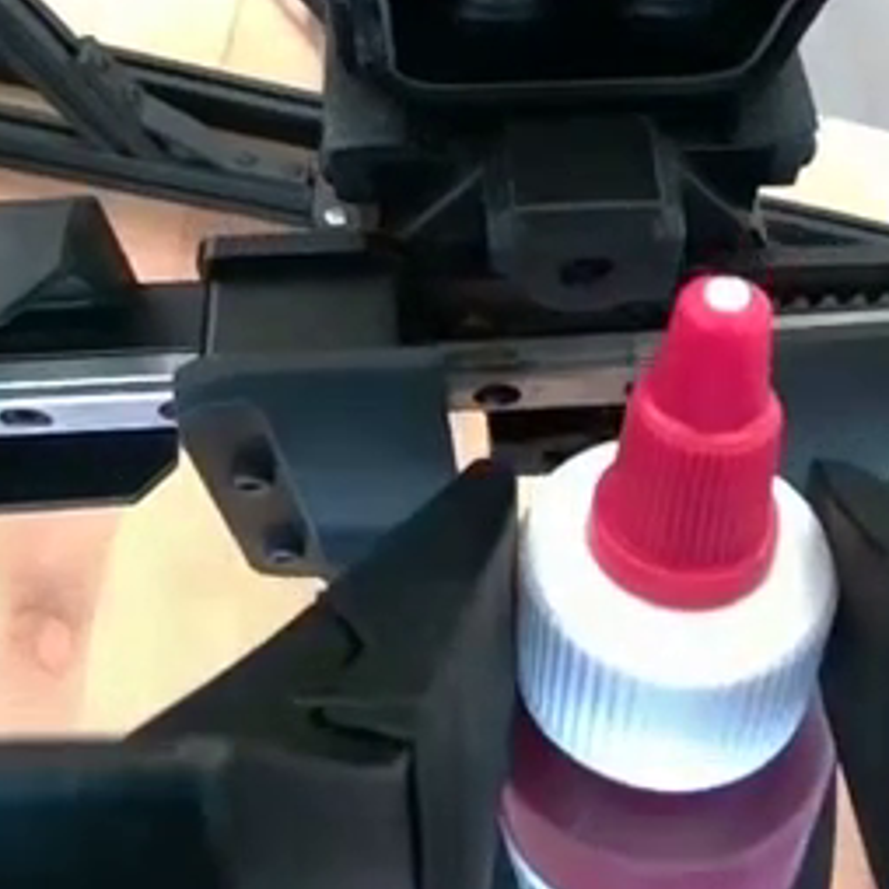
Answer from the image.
A grasp on the red pointed cap at (x=684, y=498) requires a jaw opening of about 0.012 metres.
From where the picture was taken, the red-capped bottle at (x=677, y=572) is about 0.087 metres away.
